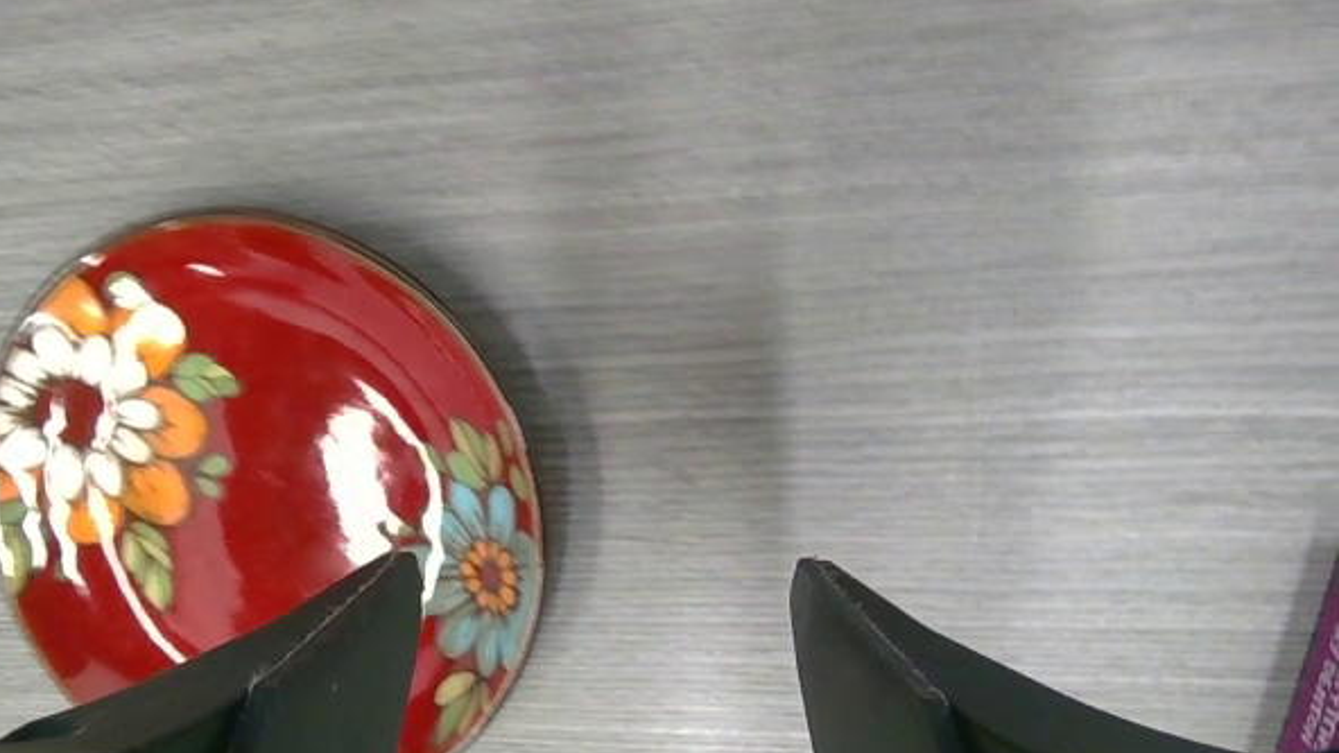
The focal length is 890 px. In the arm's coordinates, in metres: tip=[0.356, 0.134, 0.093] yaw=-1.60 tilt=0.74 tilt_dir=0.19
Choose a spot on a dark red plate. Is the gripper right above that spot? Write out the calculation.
Dark red plate: at (236, 412)
Spot straight below the gripper: (666, 496)
Offset right in the picture ≈ -0.109 m
Offset up in the picture ≈ 0.020 m
Picture right, in the arm's axes = (cos(yaw), sin(yaw)) = (cos(-1.60), sin(-1.60)) = (-0.029, -1.000)
Picture up, in the arm's axes = (-sin(yaw), cos(yaw)) = (1.000, -0.029)
Move = offset right × picture right + offset up × picture up = -0.109 × (-0.029, -1.000) + 0.020 × (1.000, -0.029) = (0.023, 0.108) m
Target = tip + move = (0.356, 0.134) + (0.023, 0.108) = (0.379, 0.242) m
Distance to move = √(0.023² + 0.108²) = 0.110 m
Lined up (within 0.02 m)? 0.110 ≥ 0.02, so no
